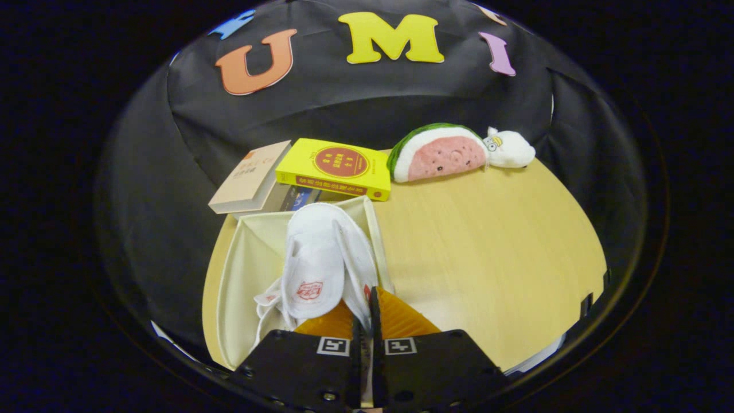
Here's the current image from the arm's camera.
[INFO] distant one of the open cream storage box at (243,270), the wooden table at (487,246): The wooden table
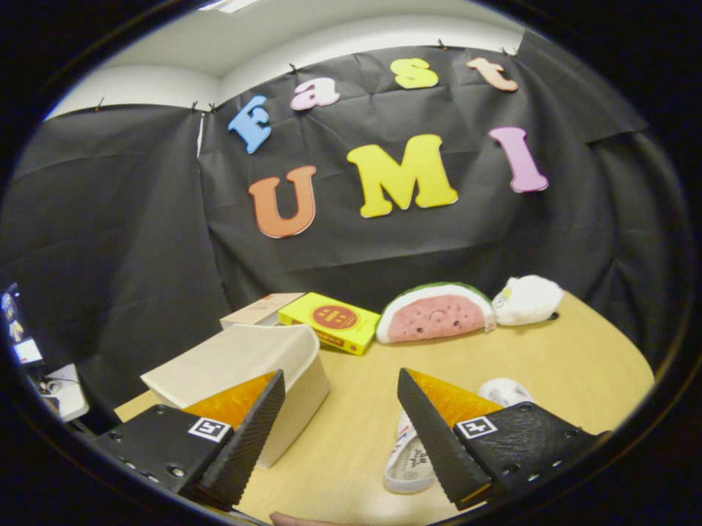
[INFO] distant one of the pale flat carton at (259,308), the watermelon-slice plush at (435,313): The pale flat carton
